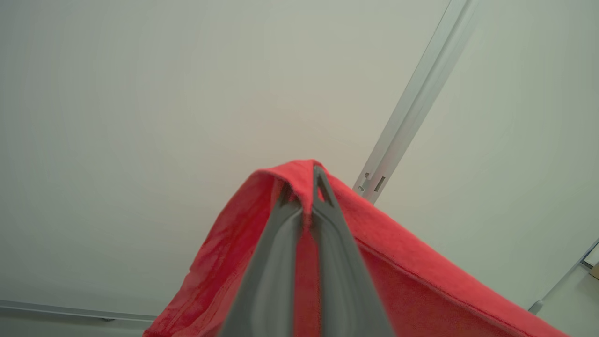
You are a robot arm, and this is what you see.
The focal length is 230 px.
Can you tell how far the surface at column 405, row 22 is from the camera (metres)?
0.299 m from the camera.
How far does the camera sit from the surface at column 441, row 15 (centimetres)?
Estimated at 27.9 cm.
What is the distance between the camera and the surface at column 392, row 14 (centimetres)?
Depth: 29.3 cm.
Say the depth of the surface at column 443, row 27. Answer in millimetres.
Somewhere near 288 mm.
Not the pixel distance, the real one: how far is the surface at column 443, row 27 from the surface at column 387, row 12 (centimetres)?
That's roughly 7.4 cm.
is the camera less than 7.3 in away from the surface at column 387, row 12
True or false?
false
